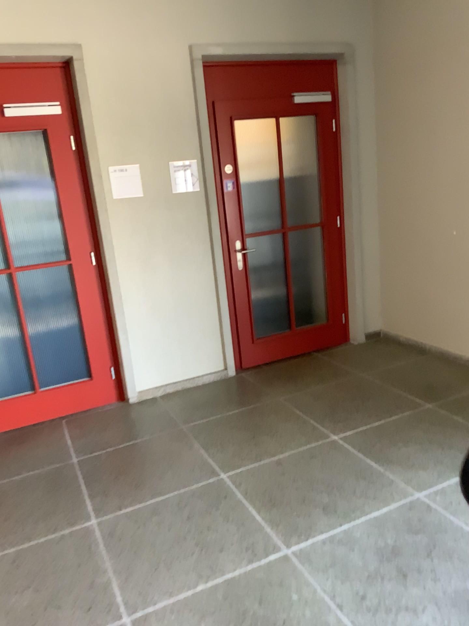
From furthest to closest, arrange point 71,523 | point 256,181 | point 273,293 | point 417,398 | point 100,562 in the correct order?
point 273,293 > point 256,181 > point 417,398 > point 71,523 > point 100,562

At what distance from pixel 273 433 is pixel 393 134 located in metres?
2.58

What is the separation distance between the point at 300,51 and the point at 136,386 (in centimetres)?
284

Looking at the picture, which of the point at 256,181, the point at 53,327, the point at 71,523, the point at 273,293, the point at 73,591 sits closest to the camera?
the point at 73,591

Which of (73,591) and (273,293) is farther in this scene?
(273,293)

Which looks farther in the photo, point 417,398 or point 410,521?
point 417,398

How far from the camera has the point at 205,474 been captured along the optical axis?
281 cm

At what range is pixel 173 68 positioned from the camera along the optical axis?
143 inches

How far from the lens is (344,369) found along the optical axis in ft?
13.5

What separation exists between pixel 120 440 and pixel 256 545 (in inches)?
53.1

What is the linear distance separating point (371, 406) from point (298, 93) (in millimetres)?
2472

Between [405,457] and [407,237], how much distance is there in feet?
6.83

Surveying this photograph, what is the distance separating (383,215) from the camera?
4.52 m

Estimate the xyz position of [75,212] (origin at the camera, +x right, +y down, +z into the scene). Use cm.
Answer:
(-109, -64, 359)

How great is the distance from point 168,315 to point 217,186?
105 centimetres

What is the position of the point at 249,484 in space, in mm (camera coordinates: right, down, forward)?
(81, 917, 2674)

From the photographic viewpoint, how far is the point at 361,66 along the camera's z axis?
422 cm

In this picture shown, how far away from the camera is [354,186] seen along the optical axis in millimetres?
4383

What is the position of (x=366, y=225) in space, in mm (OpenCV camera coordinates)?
(1163, -709, 4539)

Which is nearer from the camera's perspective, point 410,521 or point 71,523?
point 410,521

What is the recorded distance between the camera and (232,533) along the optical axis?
2.32m

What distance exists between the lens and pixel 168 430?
3.35 metres

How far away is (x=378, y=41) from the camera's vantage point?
13.6ft
